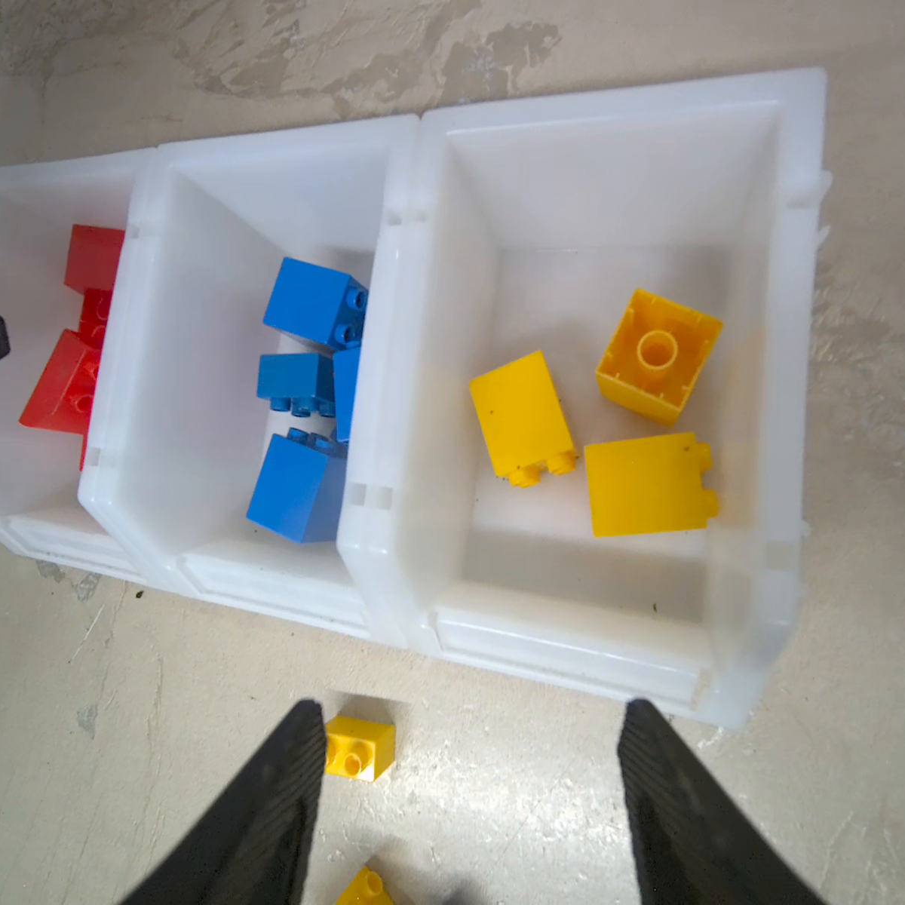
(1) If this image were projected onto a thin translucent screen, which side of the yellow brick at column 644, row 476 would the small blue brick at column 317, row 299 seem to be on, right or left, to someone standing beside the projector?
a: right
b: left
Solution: b
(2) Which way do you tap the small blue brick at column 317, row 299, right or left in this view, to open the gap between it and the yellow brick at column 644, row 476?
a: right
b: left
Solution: b
